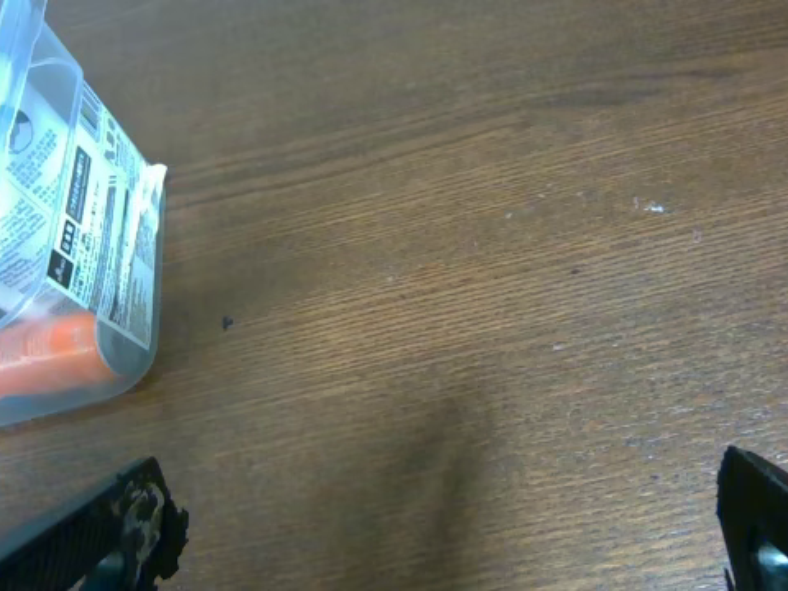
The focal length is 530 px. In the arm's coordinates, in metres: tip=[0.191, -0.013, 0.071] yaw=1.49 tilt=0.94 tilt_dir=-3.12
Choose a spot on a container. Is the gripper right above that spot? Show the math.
Container: pixel (33, 196)
Where the gripper would land: (457, 532)
Error right in the picture ≈ -0.114 m
Error up in the picture ≈ 0.082 m
Picture right, in the arm's axes = (cos(yaw), sin(yaw)) = (cos(1.49), sin(1.49)) = (0.081, 0.997)
Picture up, in the arm's axes = (-sin(yaw), cos(yaw)) = (-0.997, 0.081)
Move = error right × picture right + error up × picture up = -0.114 × (0.081, 0.997) + 0.082 × (-0.997, 0.081) = (-0.091, -0.107) m
Target = tip + move = (0.191, -0.013) + (-0.091, -0.107) = (0.100, -0.120) m
Length of the move = √((-0.091)² + (-0.107)²) = 0.140 m
Lined up (within 0.02 m)? 0.140 ≥ 0.02, so no
